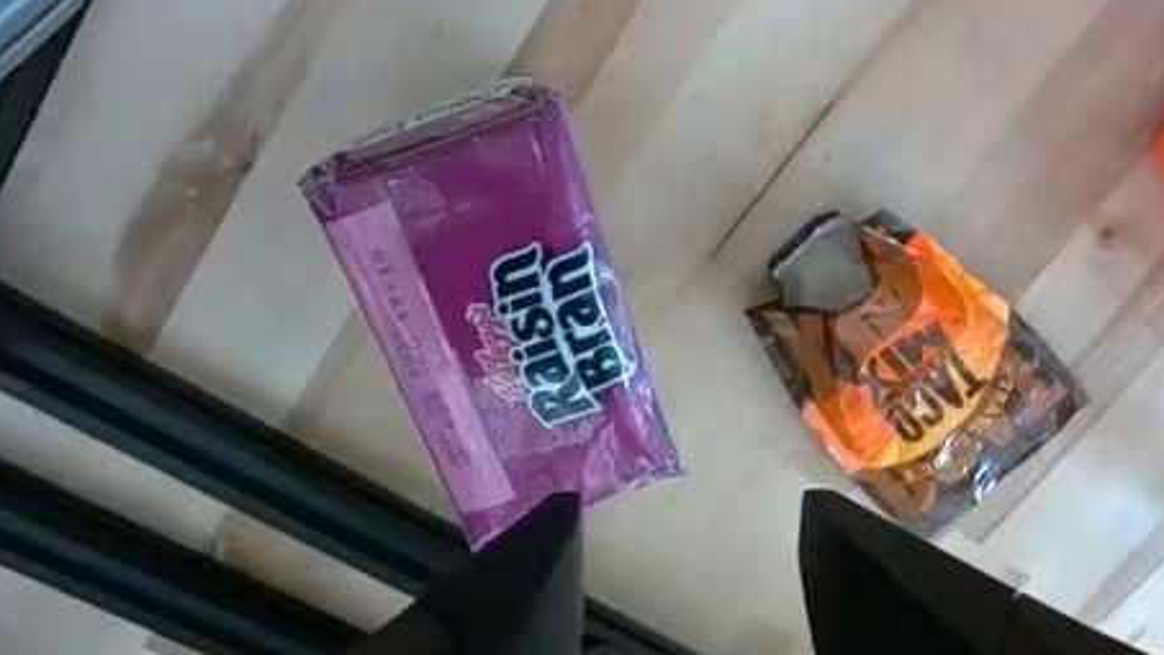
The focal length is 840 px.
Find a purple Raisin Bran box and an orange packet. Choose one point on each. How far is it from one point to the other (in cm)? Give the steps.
Purple Raisin Bran box: at (497, 312), depth ≈ 13.2 cm
Orange packet: at (918, 376), depth ≈ 27.7 cm
Difference in the image plane ≈ 11.7 cm
Depth difference = 27.7 − 13.2 = 14.5 cm
Straight-line distance = √(difference in the image plane² + depth difference²) = √(11.7² + 14.5²) = 18.6 cm
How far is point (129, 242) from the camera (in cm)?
24.2
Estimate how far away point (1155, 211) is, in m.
0.273
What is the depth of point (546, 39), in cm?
23.4
